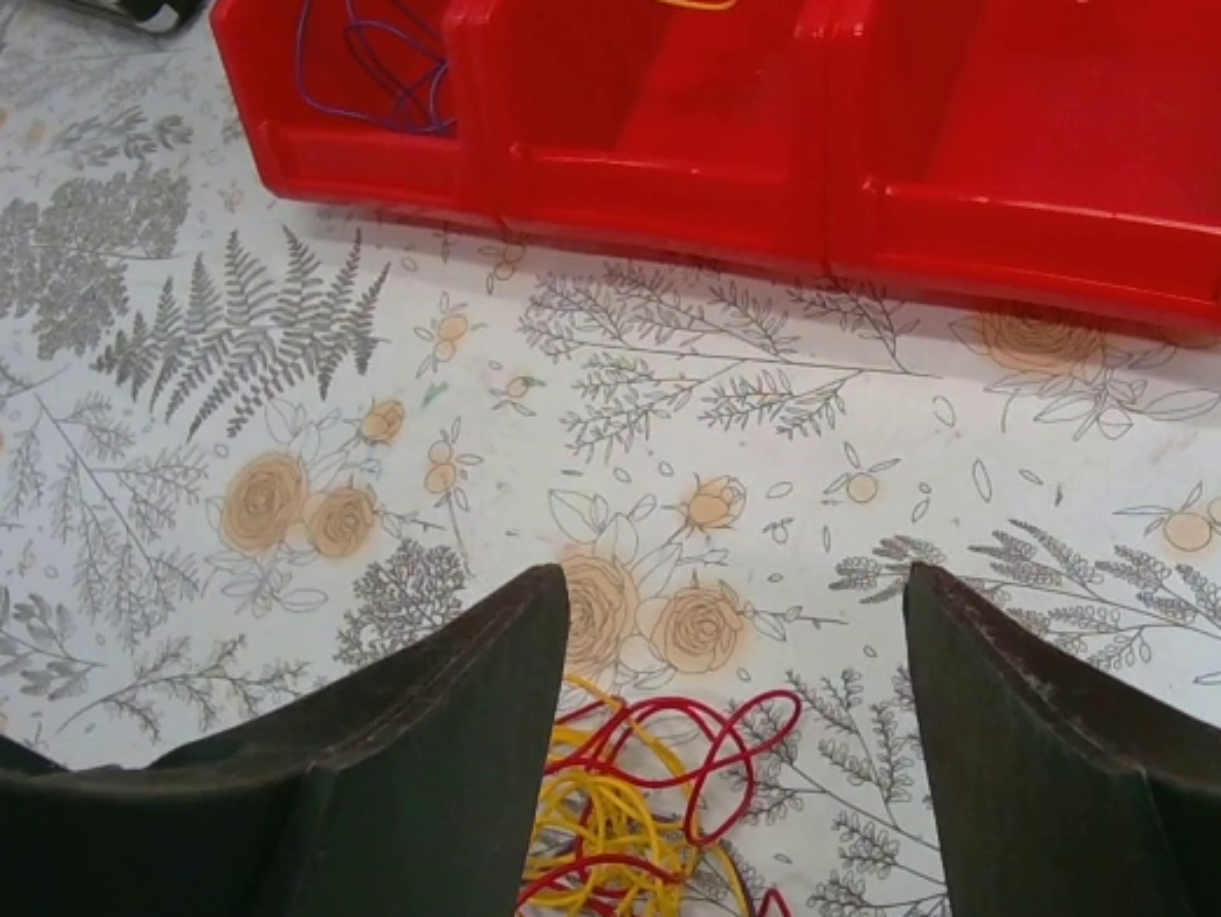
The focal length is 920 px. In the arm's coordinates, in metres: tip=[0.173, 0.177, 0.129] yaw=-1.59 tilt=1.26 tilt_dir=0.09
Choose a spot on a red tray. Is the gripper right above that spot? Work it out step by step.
Red tray: at (1072, 104)
Where the gripper would land: (876, 689)
Error right in the image ≈ 0.074 m
Error up in the image ≈ 0.181 m
Image right, in the arm's axes = (cos(yaw), sin(yaw)) = (cos(-1.59), sin(-1.59)) = (-0.019, -1.000)
Image up, in the arm's axes = (-sin(yaw), cos(yaw)) = (1.000, -0.019)
Move = error right * image right + error up * image up = 0.074 * (-0.019, -1.000) + 0.181 * (1.000, -0.019) = (0.180, -0.077) m
Goal = tip + move = (0.173, 0.177) + (0.180, -0.077) = (0.353, 0.100) m
Length of the move = sqrt(0.180^2 + (-0.077)^2) = 0.196 m
Lined up (within 0.02 m)? 0.196 >= 0.02, so no
